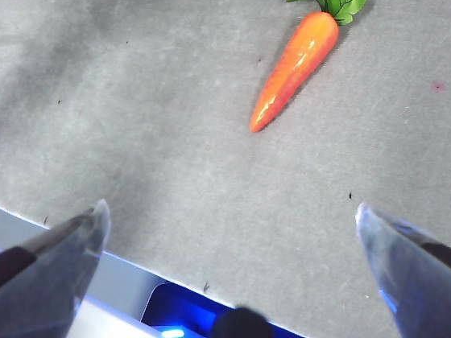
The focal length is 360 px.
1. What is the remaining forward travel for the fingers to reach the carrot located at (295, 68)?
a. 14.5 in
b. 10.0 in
b
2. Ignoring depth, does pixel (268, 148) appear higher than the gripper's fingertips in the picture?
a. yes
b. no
a
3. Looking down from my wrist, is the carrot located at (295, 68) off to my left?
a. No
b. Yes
a
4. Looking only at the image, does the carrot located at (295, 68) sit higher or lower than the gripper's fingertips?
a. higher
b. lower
a
